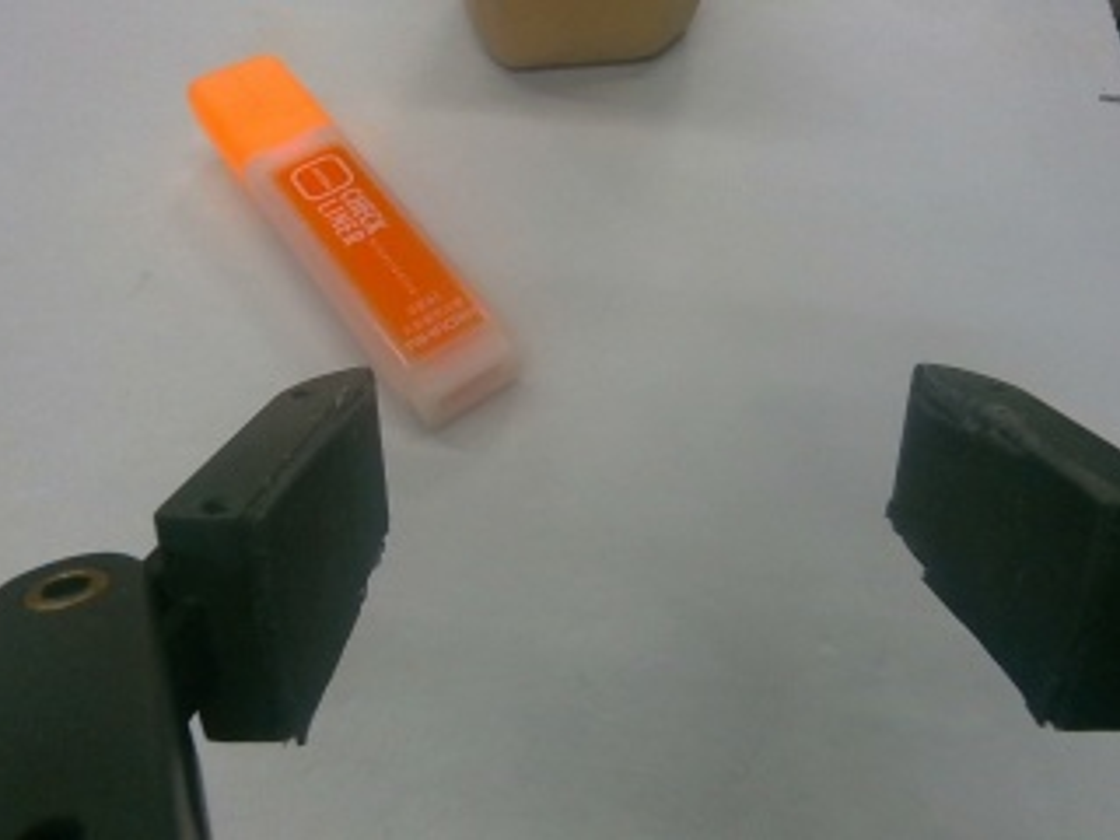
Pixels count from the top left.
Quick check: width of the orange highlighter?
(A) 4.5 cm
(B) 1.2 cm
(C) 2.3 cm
C
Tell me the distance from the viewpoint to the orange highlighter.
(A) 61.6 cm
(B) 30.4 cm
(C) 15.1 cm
C
